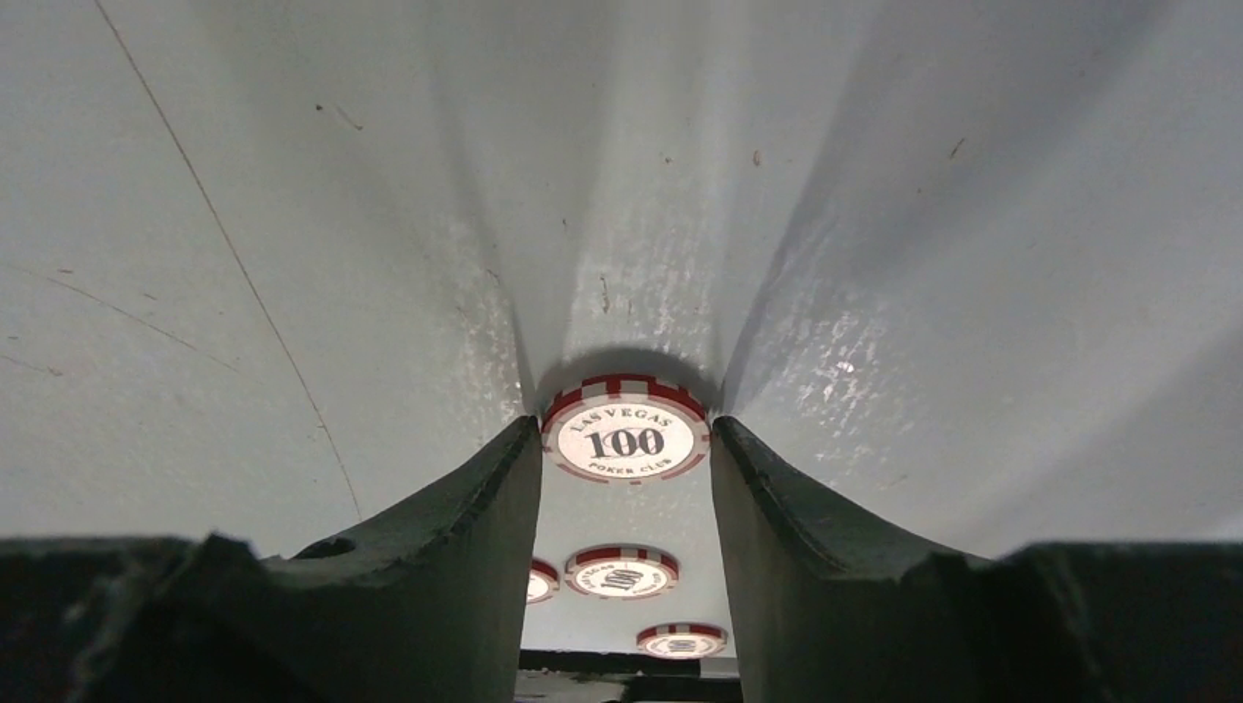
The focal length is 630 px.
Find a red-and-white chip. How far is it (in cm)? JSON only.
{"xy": [619, 571], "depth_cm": 21.5}
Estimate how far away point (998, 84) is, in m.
0.089
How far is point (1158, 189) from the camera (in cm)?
10.2
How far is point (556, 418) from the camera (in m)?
0.142
